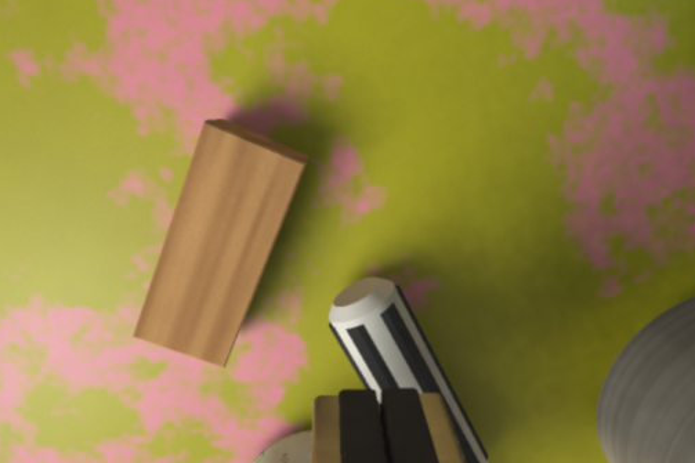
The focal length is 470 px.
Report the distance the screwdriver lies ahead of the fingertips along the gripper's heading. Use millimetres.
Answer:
around 22 mm
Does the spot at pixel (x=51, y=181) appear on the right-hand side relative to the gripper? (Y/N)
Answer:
N
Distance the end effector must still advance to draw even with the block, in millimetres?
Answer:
around 22 mm
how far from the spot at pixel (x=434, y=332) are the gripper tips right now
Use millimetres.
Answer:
around 48 mm
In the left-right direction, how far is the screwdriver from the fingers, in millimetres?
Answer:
right by 10 mm
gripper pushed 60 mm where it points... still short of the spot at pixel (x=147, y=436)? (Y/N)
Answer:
N
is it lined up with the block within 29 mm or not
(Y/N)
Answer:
N
